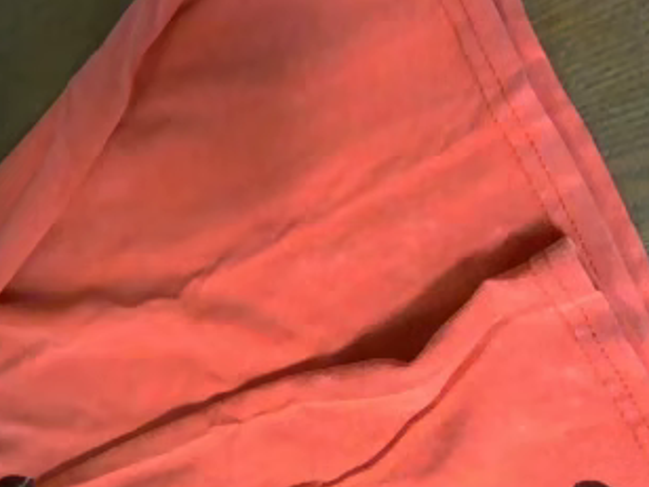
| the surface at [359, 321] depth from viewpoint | 25.8 centimeters |
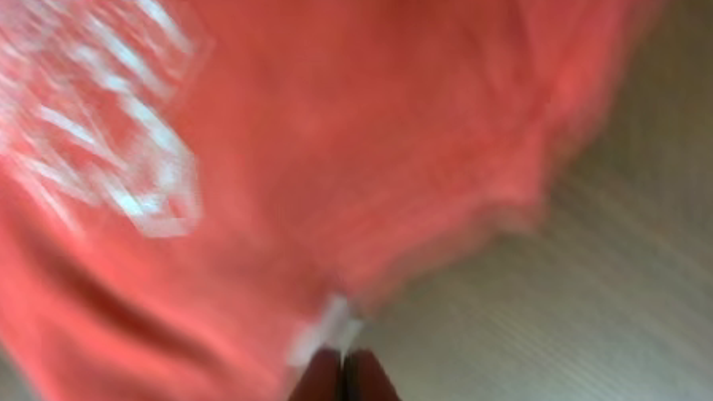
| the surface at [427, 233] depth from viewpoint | 17.9 centimeters |
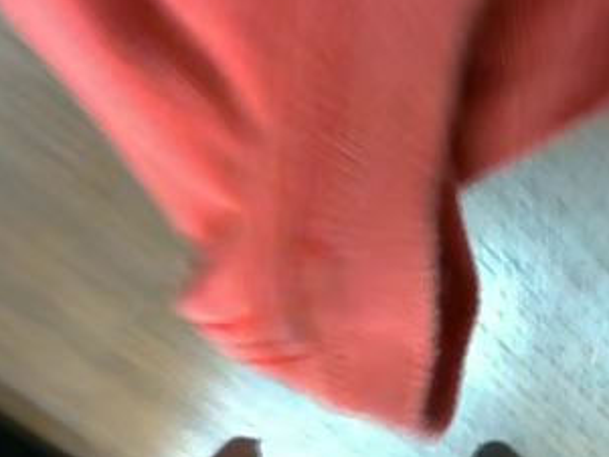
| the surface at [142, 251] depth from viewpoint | 15.8 centimeters |
